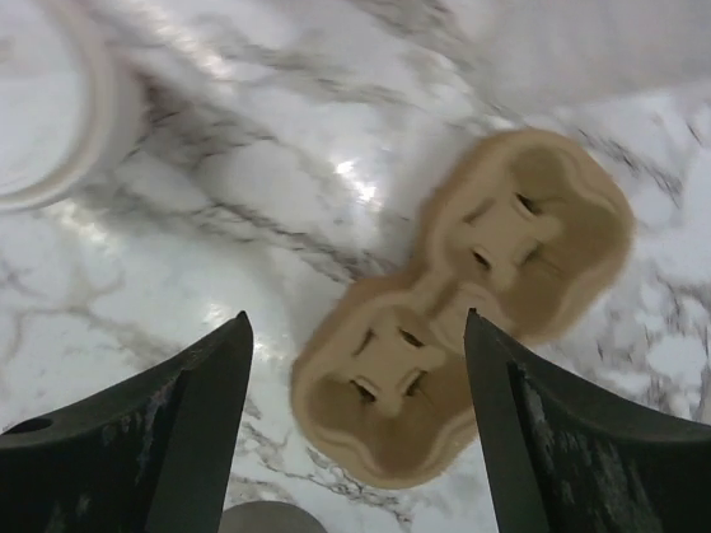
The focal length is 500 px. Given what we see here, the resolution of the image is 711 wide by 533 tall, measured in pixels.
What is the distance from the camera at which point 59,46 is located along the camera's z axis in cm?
17.1

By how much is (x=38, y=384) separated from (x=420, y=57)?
0.311m

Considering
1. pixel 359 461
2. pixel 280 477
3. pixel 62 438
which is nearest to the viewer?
pixel 62 438

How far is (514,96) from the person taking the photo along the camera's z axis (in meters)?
0.282

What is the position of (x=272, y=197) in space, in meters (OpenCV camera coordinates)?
(-0.051, -0.042, 0.310)

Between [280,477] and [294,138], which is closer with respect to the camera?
[294,138]

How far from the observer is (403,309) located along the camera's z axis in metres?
0.274

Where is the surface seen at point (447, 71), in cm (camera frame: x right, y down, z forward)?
(5.7, -12.1, 30.6)

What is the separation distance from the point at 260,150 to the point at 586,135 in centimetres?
21.5

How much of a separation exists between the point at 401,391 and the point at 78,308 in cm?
20.5

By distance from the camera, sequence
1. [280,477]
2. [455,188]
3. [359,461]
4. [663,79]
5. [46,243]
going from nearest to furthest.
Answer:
1. [663,79]
2. [455,188]
3. [359,461]
4. [46,243]
5. [280,477]

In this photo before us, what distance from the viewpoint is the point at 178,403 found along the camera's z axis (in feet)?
0.311

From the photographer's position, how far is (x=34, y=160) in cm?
17.9

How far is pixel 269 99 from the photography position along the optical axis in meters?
0.297

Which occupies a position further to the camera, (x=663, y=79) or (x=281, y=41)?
(x=281, y=41)

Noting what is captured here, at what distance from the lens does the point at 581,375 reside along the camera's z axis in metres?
0.367

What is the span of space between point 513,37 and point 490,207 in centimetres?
9.5

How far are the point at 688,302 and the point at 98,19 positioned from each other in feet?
1.429

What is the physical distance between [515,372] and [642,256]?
312mm

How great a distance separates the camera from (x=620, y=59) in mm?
189

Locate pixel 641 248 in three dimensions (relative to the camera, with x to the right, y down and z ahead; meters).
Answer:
(0.207, -0.013, 0.350)

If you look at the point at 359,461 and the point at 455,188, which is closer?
the point at 455,188

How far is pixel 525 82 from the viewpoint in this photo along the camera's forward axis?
0.856 feet
